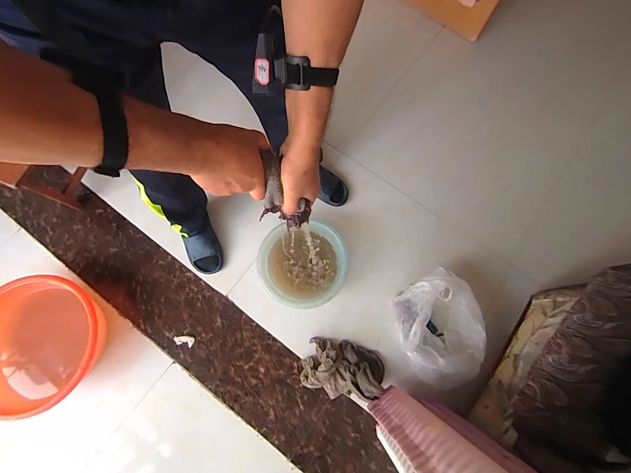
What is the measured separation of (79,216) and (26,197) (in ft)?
0.762

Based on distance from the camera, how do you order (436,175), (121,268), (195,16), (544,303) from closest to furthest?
(195,16)
(544,303)
(121,268)
(436,175)

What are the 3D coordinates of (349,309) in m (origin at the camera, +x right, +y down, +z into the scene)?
(0.125, 0.266, 1.083)

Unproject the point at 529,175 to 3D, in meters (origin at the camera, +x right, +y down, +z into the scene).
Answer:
(0.976, -0.278, 1.354)

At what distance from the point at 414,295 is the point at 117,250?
1.101m

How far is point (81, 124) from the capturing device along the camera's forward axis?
0.797 ft

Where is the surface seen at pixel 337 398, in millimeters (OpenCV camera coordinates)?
(74, 547, 1001)

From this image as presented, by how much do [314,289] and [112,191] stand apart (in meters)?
0.878

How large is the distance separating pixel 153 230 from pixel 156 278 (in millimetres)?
183

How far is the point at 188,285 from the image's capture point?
1089 millimetres

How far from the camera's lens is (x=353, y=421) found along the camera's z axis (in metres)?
0.992

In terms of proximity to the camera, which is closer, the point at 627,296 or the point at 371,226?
the point at 627,296

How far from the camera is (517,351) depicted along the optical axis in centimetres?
91.7

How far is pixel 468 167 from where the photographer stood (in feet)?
5.056

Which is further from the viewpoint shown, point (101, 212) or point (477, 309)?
point (101, 212)

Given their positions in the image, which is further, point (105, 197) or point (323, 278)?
point (105, 197)

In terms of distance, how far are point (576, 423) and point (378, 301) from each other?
57.5 centimetres

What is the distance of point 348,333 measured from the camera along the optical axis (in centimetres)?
106.3

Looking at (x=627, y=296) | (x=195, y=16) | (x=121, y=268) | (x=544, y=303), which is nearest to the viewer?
(x=195, y=16)

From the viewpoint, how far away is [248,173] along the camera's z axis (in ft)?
1.350

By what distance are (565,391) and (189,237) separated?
3.752 ft

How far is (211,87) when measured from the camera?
1047mm

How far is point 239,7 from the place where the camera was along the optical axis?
42.7 centimetres
